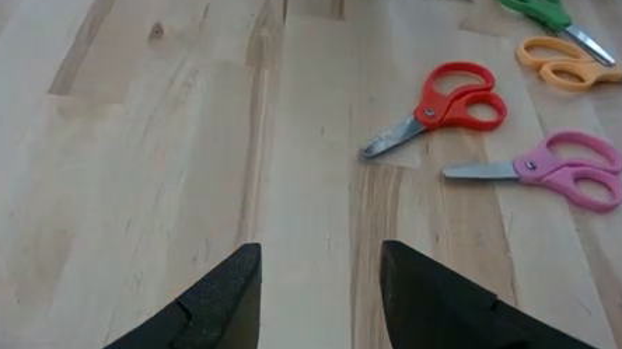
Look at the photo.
Query: Is my end effector aligned on the red scissors @ (440,112) inside 4 cm? Reply YES or NO.
Result: NO
